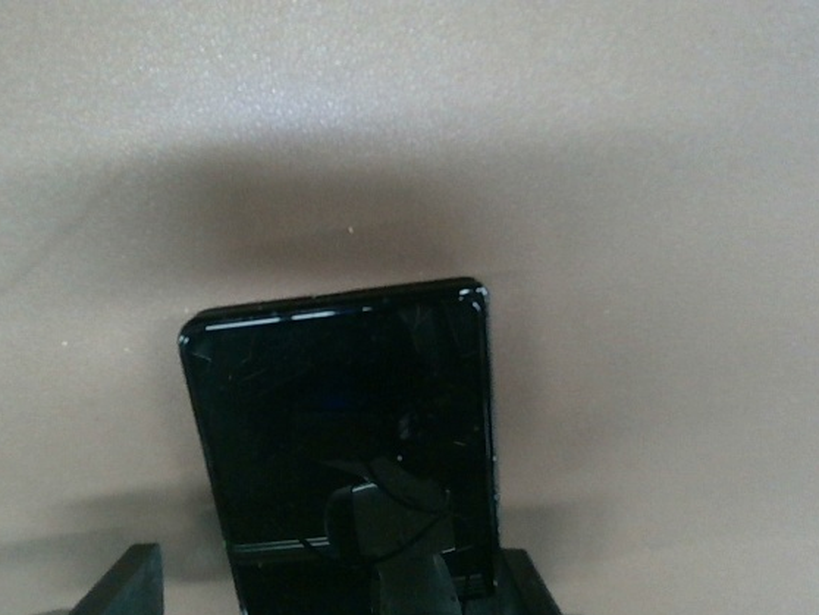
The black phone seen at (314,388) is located 6.1 centimetres from the end effector's fingertips.
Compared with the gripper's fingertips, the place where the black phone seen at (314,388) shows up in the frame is higher.
